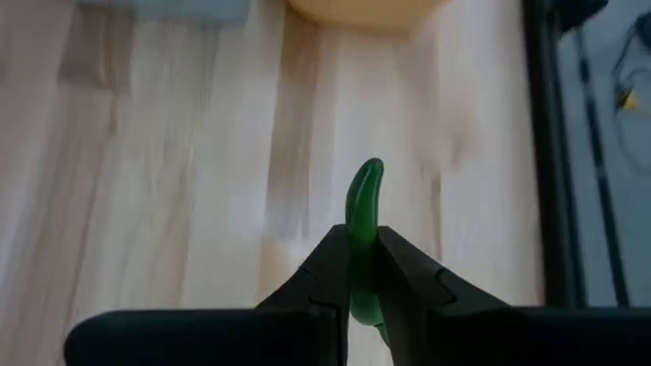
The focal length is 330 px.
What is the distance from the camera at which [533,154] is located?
0.285m

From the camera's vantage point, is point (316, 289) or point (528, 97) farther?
point (528, 97)

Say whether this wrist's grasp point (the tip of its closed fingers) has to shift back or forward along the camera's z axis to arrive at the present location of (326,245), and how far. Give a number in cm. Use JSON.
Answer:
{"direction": "back", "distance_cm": 2.2}

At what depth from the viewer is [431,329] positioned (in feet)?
0.193

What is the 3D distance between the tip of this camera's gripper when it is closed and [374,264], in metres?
0.015

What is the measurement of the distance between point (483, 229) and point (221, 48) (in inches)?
9.30

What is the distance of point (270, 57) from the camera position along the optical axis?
236mm

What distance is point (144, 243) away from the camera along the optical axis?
19.0 centimetres

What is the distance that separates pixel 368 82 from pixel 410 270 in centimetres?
20.6

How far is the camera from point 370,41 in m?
0.262

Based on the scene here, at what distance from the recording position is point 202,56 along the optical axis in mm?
222

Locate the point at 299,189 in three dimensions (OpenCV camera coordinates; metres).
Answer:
(-0.021, 0.003, 0.222)

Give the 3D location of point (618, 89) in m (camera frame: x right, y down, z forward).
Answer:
(1.531, -0.506, 1.726)

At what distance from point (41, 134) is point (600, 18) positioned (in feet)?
8.193

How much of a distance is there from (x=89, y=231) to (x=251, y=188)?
94 millimetres

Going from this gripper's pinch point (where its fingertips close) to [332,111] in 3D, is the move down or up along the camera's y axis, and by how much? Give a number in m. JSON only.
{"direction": "up", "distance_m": 0.073}

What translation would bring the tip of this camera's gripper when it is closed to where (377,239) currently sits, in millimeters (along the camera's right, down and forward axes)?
(3, -3, -15)

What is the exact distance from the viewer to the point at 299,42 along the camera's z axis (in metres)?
0.245

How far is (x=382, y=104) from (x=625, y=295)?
5.985 ft

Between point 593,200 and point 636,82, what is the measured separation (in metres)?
0.813

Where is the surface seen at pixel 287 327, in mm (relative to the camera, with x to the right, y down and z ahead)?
(-4, 15, 34)

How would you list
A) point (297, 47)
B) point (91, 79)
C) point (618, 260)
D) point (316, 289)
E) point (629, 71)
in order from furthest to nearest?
point (629, 71)
point (618, 260)
point (297, 47)
point (91, 79)
point (316, 289)

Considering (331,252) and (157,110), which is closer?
(331,252)

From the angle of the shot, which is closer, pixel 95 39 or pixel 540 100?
pixel 95 39

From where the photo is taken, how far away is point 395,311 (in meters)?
0.081

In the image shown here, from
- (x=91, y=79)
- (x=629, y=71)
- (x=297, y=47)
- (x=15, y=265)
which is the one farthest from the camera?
(x=629, y=71)

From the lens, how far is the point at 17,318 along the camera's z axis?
16.8 cm
